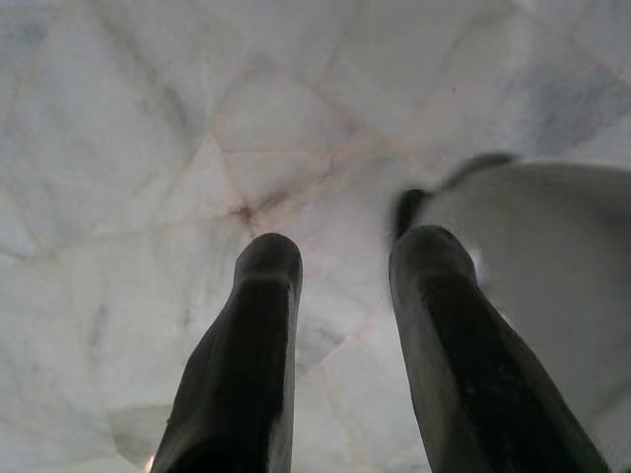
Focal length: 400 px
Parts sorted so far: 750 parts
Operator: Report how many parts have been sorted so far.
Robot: 750 parts
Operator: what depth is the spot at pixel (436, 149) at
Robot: 54.3 cm
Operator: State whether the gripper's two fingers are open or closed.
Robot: The two fingers are open, with a gap between them.
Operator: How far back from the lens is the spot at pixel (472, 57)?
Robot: 52.2 cm
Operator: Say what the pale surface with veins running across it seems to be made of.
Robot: It seems to be made of polished marble or a marble-like stone.
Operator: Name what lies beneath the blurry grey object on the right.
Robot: The pale veined surface.
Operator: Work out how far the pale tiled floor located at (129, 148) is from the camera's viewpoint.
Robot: 59.5 cm
